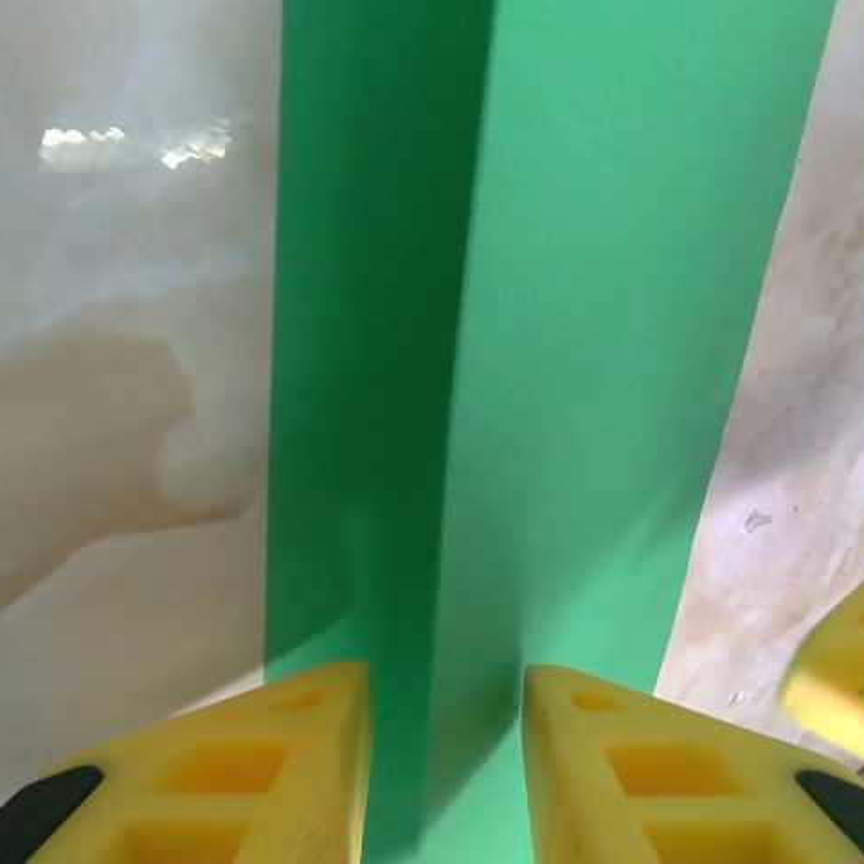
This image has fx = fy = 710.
Looking at the wrist camera feed, what's the up/down separation between the green sheet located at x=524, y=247 and the gripper's pointing line in mm? Digits only. Count down as positive. -57
how far forward along the gripper's axis is the green sheet relative to the finger tips
In mm, please. Digits only. 6
